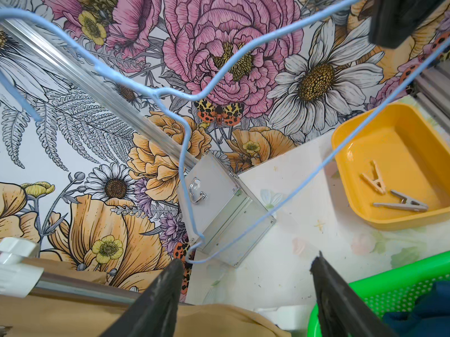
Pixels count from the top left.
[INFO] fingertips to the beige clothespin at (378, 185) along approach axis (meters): 0.271
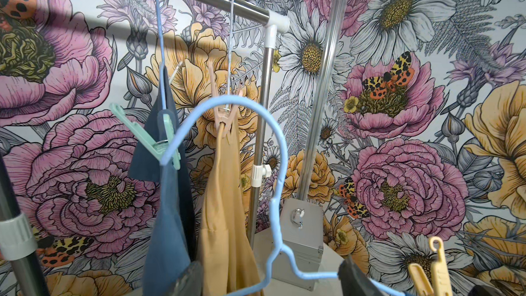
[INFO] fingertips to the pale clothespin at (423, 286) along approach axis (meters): 0.055
